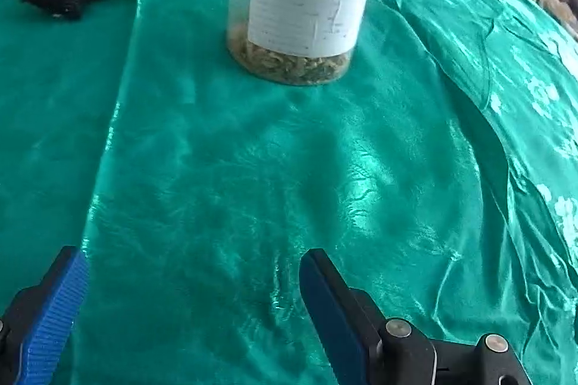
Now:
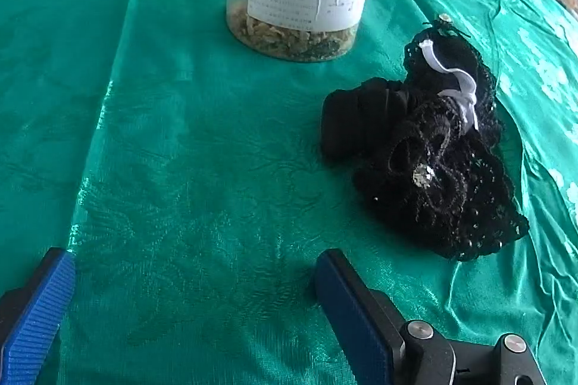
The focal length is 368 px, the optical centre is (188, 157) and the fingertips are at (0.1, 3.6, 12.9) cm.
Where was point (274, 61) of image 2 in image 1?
[272, 85]
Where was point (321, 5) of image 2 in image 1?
[317, 32]
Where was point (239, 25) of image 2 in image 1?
[239, 50]
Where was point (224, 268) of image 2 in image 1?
[225, 279]
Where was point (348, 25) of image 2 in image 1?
[343, 50]
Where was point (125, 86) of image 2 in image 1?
[132, 108]
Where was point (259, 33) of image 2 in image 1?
[258, 58]
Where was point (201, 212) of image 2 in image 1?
[204, 228]
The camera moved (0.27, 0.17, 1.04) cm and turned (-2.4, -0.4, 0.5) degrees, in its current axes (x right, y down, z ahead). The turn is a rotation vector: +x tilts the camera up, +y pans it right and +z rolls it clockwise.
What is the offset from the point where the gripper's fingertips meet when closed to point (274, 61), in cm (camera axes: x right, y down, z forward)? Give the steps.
Match in image 1: (272, 85)
Lens distortion: small
With the camera's turn undone = (272, 85) rotated by (2.4, 0.4, -0.5) degrees = (275, 68)
Disparity in y = 68 − 61 = 7 px, too small to triangulate
Estimated depth ≈ 18.6 cm
Right of the camera ≈ 4.5 cm
Down from the camera ≈ -5.0 cm
From the fingertips = (right, down, depth) − fingertips = (4.5, -5.0, 18.6) − (0.1, 3.6, 12.9) = (4.4, -8.6, 5.7) cm
If I closed now, would that point be between the fingertips? no
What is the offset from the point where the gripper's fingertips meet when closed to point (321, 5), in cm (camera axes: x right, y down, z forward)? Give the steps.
Match in image 1: (317, 32)
Lens distortion: too large to triangulate
Estimated depth ≈ 15.9 cm
Right of the camera ≈ 6.4 cm
Down from the camera ≈ -7.4 cm
From the fingertips = (right, down, depth) − fingertips = (6.4, -7.4, 15.9) − (0.1, 3.6, 12.9) = (6.3, -11.0, 3.0) cm
If I closed now, would that point be between the fingertips? no
